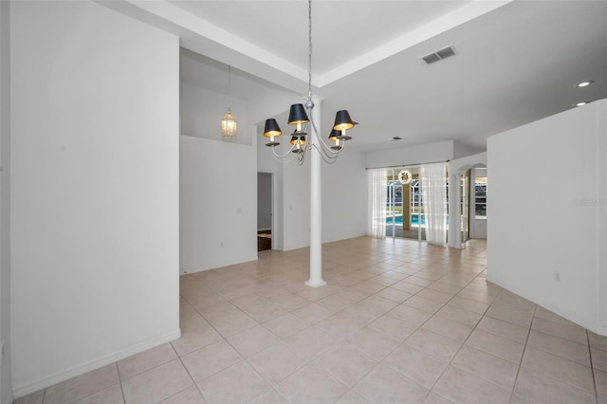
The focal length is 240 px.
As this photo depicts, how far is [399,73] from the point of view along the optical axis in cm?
330

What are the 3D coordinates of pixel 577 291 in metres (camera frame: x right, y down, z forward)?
(3.10, 1.02, 2.75)

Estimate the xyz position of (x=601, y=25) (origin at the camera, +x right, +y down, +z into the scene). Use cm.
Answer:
(296, -176, 241)

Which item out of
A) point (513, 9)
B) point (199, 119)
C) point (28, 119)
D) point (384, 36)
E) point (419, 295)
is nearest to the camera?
point (28, 119)

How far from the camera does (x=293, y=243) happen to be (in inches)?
269

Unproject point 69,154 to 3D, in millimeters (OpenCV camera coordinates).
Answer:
(-1890, -387, 1960)

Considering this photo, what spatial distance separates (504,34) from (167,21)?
11.1 feet

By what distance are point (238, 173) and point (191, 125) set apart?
1303 millimetres

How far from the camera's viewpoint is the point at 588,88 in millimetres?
3846

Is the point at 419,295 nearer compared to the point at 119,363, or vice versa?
the point at 119,363

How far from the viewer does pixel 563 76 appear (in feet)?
11.3

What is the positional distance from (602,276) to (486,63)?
2.72m

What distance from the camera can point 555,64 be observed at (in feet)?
10.2

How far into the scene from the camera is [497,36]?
8.36 ft

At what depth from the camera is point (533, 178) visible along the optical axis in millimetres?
3318

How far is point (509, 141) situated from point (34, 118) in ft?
18.2

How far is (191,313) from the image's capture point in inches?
119

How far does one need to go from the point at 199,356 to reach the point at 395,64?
388cm

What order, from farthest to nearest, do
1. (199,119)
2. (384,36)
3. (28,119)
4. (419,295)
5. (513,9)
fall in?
(199,119), (419,295), (384,36), (513,9), (28,119)

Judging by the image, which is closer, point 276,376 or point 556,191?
point 276,376

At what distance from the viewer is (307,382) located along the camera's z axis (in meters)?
1.87

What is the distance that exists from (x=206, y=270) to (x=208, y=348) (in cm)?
265

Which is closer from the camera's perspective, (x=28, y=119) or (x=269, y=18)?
(x=28, y=119)
